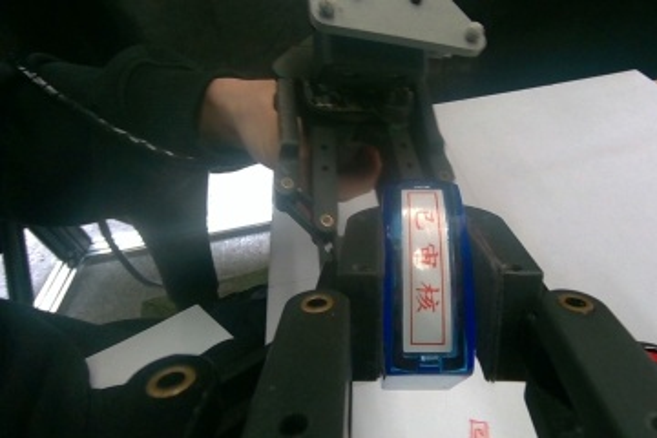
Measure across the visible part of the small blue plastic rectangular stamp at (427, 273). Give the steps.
True size ≈ 4.8 cm
Opposite edges: (427, 183), (429, 387)
Size in pixels = √((429 - 427)² + (387 - 183)²) = 204 px
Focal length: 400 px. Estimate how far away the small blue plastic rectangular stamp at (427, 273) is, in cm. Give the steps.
Depth = focal length · true size / size in pixels = 400 · 4.8 / 204 = 9.4 cm
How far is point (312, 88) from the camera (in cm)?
17.2
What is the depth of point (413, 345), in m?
0.085
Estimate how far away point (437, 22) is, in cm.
14.0
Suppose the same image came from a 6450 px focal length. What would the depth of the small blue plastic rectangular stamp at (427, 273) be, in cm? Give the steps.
Depth = focal length · true size / size in pixels = 6450 · 4.8 / 204 = 151.8 cm
